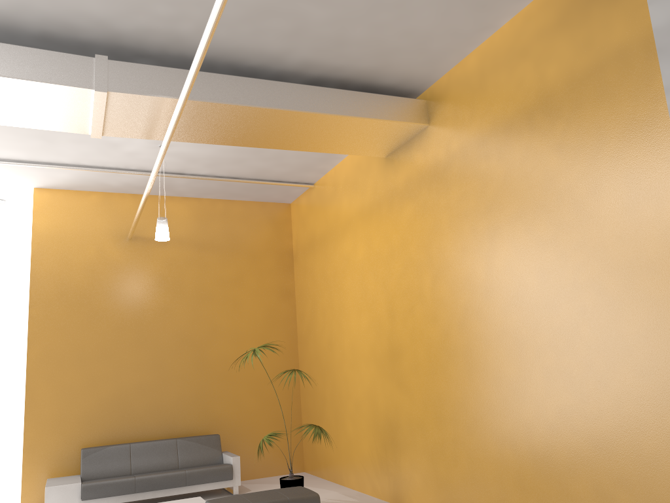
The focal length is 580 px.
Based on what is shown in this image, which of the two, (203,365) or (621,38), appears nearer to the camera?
(621,38)

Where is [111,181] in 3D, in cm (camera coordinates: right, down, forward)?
(-329, -103, 853)

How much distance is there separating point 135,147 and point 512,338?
514 centimetres

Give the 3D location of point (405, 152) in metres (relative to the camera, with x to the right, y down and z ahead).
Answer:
(0.81, -1.15, 6.72)

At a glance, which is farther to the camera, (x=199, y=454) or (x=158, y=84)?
(x=199, y=454)

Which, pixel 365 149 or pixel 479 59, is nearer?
pixel 479 59

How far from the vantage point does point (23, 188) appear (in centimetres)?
859

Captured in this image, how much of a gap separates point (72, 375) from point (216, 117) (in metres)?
4.81

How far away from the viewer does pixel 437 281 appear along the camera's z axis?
607cm

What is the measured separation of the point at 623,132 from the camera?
4.04 meters

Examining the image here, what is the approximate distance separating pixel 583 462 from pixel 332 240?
16.3 feet

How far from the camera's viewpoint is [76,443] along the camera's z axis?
8126mm

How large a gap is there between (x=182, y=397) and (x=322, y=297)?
2611 mm

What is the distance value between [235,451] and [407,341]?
3.96 meters

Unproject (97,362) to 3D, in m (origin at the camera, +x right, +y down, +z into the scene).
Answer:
(-3.46, 1.62, 8.45)

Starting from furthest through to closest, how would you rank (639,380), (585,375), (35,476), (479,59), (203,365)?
(203,365) → (35,476) → (479,59) → (585,375) → (639,380)

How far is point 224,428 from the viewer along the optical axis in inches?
354

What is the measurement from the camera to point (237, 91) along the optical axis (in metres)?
5.42

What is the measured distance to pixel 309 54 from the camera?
549 cm

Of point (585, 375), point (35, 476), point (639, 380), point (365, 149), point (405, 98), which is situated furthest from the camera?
point (35, 476)

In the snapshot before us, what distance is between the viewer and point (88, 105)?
16.9 feet

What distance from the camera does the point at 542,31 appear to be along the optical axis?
4778 millimetres

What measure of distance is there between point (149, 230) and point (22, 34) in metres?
4.53
